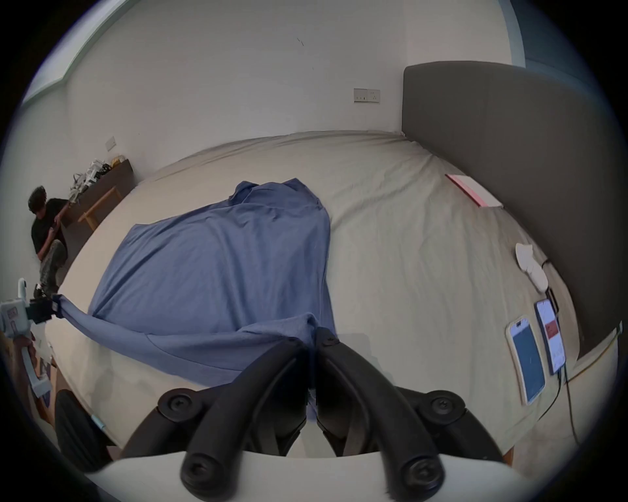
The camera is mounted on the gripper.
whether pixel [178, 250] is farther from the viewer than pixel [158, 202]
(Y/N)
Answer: N.
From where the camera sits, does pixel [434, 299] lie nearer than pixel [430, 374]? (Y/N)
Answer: N.
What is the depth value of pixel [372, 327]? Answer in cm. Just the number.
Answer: 22.8
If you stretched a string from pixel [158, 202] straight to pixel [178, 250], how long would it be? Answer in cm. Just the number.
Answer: 46.2
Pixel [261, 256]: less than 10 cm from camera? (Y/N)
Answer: N.
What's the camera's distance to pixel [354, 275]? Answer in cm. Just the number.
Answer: 28.8
